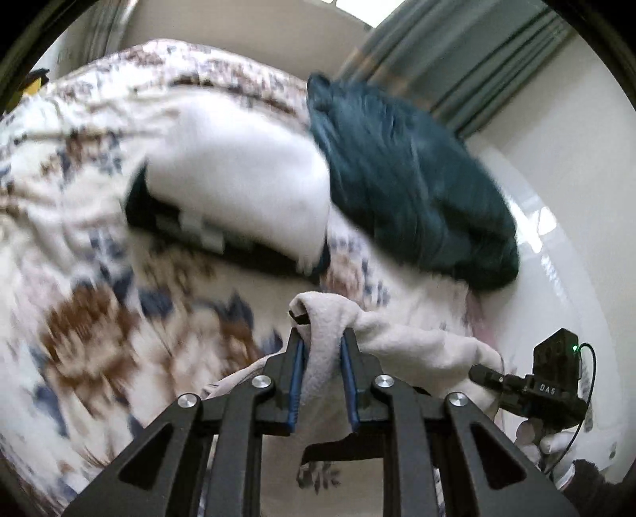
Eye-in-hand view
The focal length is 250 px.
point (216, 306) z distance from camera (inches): 10.4
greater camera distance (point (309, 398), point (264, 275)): point (264, 275)
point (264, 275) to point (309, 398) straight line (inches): 9.5
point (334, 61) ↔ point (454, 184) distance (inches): 49.6
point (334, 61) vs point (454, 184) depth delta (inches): 23.4
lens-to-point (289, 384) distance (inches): 3.0
